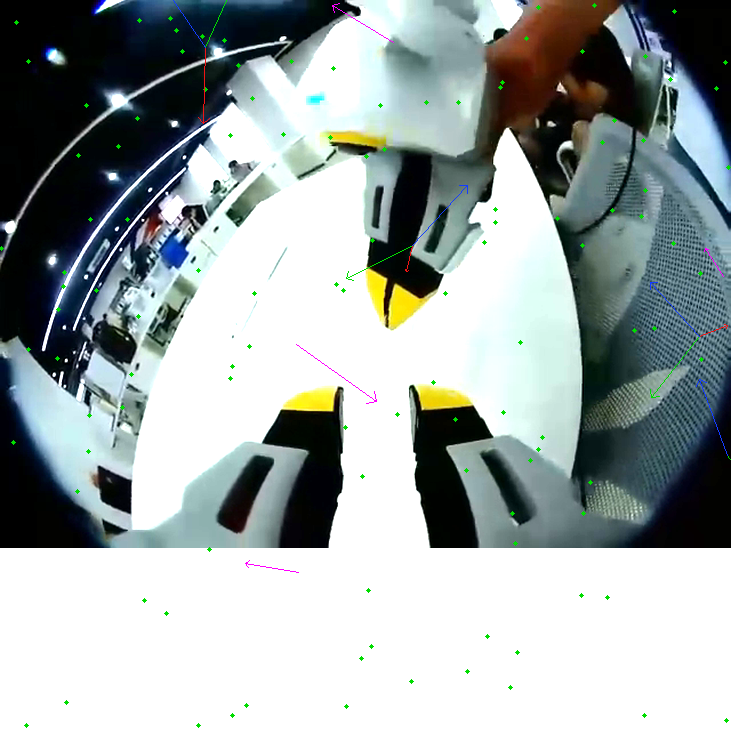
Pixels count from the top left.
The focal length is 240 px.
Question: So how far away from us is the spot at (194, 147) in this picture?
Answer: approx. 435.7 centimeters

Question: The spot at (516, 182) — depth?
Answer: approx. 34.5 centimeters

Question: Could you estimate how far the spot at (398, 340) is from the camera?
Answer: approx. 28.2 centimeters

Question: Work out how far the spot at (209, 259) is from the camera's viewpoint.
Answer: approx. 200.8 centimeters

